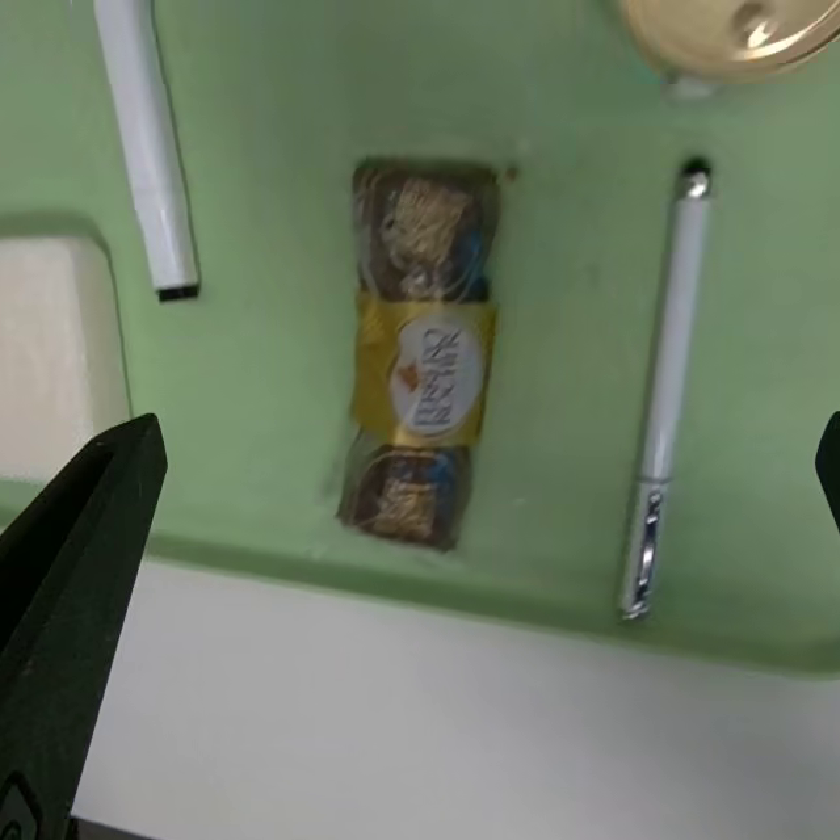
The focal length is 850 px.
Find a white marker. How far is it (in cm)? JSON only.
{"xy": [691, 214], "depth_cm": 24.4}
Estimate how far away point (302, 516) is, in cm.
30.9
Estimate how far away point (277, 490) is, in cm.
31.0
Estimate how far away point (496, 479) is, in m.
0.28
